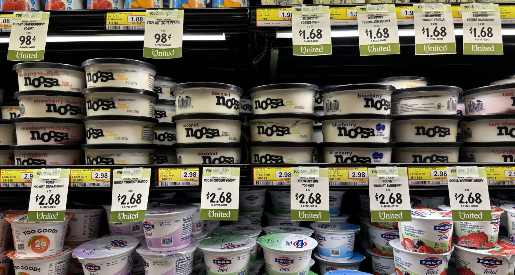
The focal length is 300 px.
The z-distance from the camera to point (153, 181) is 44.9 centimetres.
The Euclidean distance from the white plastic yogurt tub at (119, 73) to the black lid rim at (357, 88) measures 37.9 centimetres.
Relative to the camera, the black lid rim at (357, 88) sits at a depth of 46.2 centimetres.
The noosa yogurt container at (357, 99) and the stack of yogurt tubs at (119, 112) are 37.9 centimetres apart.
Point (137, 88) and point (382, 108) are 39.5 centimetres apart.
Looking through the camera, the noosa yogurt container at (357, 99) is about 46.5 centimetres away.
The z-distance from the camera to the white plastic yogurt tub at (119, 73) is 47.7 centimetres.
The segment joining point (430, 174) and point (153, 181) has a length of 40.8 centimetres.
